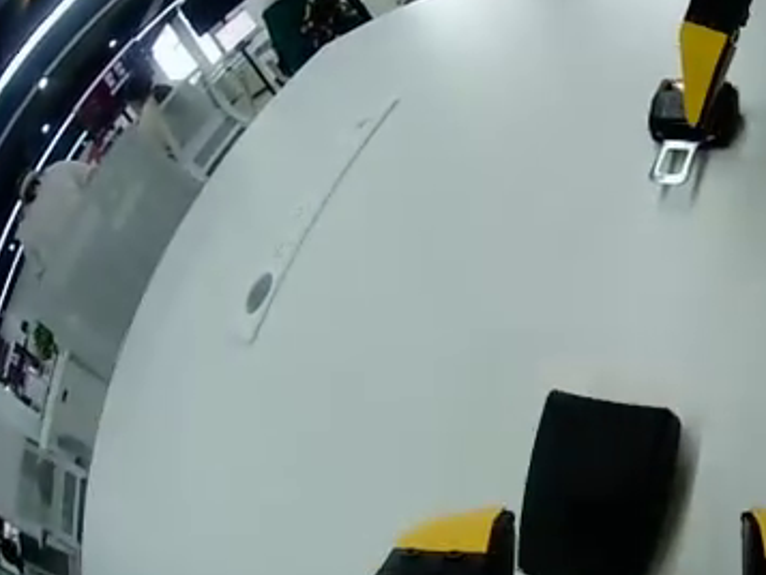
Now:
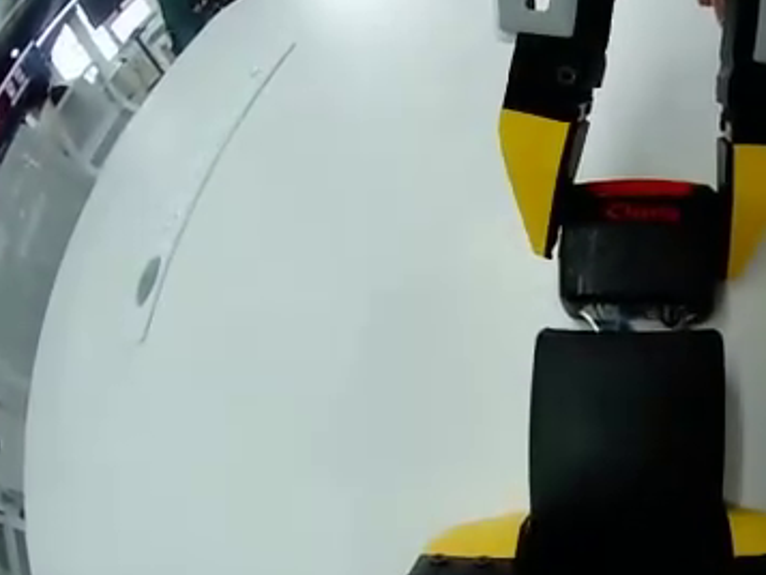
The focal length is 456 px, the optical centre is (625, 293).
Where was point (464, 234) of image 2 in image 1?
[529, 288]
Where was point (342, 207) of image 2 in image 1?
[438, 250]
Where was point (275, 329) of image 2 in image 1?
[373, 338]
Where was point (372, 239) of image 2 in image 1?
[459, 281]
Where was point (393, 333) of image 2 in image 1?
[465, 356]
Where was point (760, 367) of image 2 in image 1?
[734, 424]
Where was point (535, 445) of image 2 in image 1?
[541, 449]
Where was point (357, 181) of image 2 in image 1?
[452, 230]
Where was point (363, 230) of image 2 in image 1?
[453, 272]
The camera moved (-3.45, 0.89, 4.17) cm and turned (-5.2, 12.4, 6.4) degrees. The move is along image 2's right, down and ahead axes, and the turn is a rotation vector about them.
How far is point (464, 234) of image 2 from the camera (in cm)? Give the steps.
In image 1: (529, 288)
Lens distortion: too large to triangulate
Depth ~ 17.4 cm
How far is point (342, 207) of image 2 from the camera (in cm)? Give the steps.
In image 1: (438, 250)
Lens distortion: too large to triangulate
Depth ~ 18.8 cm
